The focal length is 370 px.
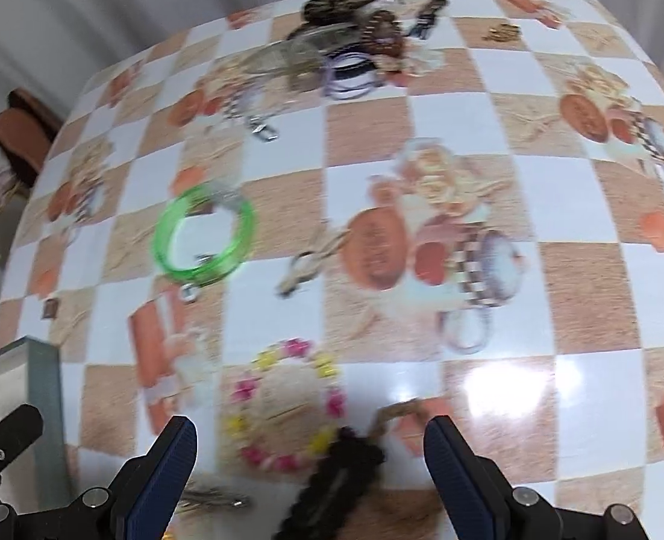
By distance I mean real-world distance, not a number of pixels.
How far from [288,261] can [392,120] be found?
0.429 feet

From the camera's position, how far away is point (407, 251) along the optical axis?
21.2 centimetres

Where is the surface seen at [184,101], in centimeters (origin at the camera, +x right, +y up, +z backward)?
(-14.7, 18.0, -33.5)

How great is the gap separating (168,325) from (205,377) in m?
0.049

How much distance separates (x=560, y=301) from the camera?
18.0cm

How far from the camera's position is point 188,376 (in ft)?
0.699

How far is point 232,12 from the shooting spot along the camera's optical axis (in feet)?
1.961

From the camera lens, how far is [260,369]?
204 millimetres

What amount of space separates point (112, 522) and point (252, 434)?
5.56 inches

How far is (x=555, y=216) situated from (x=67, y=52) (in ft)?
2.970

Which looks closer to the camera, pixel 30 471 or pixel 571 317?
pixel 571 317

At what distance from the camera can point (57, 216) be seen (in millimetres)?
319

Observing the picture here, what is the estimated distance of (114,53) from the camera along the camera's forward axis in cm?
57.9

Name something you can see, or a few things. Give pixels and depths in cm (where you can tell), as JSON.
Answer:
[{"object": "green bangle", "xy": [205, 235]}, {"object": "black hair clip", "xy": [328, 497], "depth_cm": 16.2}, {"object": "keychain clasp", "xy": [262, 129], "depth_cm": 28.3}, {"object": "silver clip", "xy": [214, 498], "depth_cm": 17.8}, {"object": "pink-and-yellow beaded bracelet", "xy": [286, 407]}, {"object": "checkered table", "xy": [470, 114], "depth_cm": 24.4}]

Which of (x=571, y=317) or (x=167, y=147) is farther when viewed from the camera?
(x=167, y=147)

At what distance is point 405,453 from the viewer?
0.169 metres

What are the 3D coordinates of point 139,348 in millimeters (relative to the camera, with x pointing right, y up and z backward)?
(-135, -51, -230)

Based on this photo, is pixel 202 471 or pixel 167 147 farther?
pixel 167 147
